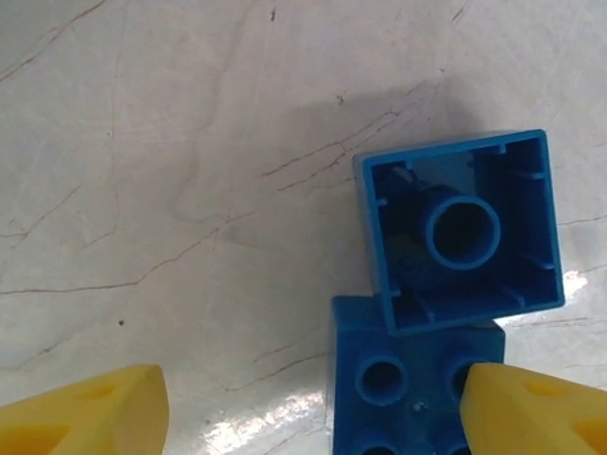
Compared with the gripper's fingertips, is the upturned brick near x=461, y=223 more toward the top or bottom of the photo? Top
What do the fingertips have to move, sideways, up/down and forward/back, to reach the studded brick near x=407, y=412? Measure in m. Right: 0.017 m; down: 0.008 m; forward: 0.002 m
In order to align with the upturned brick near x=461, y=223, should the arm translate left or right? Right
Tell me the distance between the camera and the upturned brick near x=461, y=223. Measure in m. 0.097 m
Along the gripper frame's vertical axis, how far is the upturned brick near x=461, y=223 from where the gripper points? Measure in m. Up: 0.025 m
